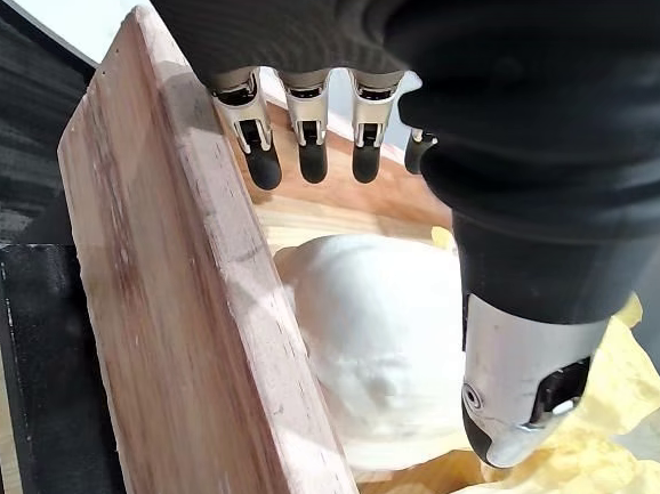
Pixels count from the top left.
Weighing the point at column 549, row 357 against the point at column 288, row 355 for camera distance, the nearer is the point at column 549, row 357.
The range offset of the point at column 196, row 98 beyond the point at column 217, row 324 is 2.2 centimetres.
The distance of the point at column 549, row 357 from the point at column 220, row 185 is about 9.2 centimetres.
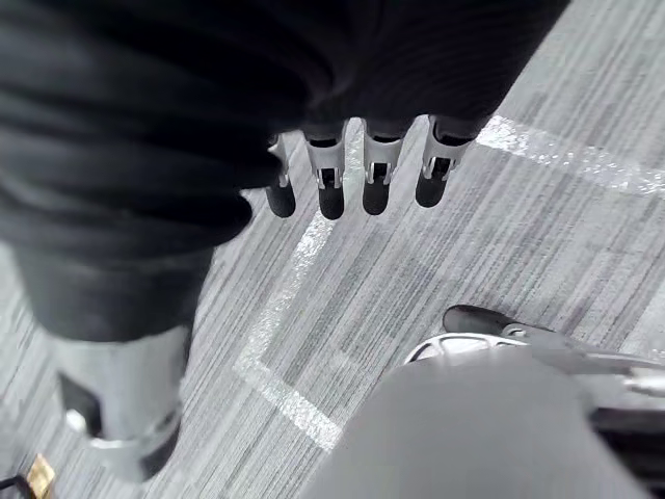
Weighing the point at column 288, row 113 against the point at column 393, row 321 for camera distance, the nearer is the point at column 288, row 113.
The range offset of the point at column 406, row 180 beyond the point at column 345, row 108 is 49.1 centimetres.
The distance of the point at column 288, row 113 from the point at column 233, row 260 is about 63.2 centimetres.
